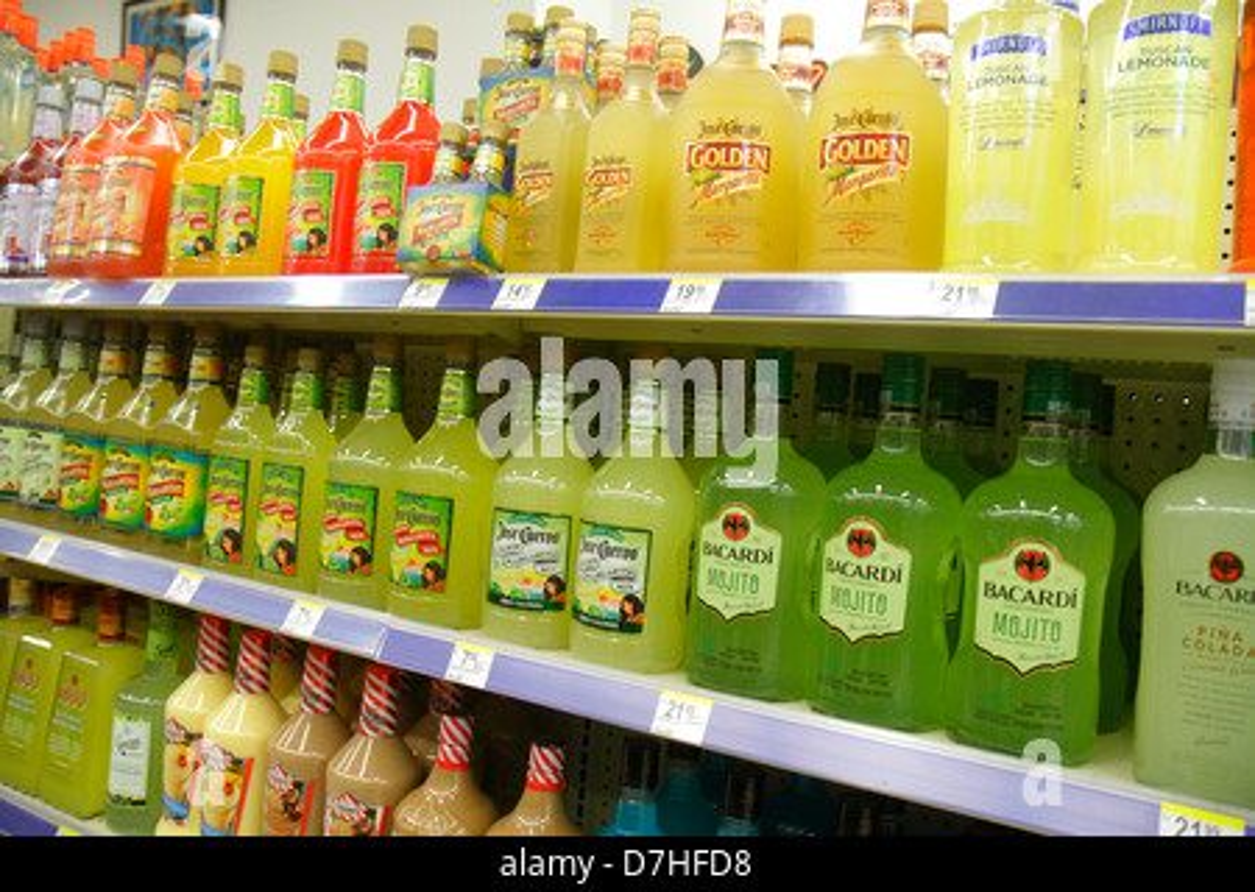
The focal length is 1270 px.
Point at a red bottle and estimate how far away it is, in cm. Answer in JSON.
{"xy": [397, 160], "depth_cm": 142.8}
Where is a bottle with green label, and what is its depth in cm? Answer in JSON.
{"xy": [1033, 595], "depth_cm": 105.7}
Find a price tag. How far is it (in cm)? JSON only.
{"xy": [1197, 823], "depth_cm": 93.9}
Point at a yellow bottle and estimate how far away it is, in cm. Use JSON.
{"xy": [550, 168], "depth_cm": 135.8}
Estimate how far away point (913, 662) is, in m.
1.120
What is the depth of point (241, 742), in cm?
149.3
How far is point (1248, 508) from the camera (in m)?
0.986
